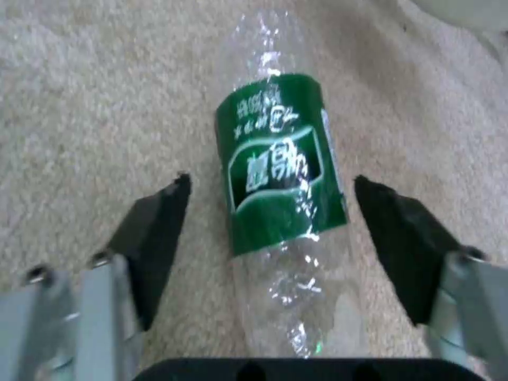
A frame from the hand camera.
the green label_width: 51 millimeters
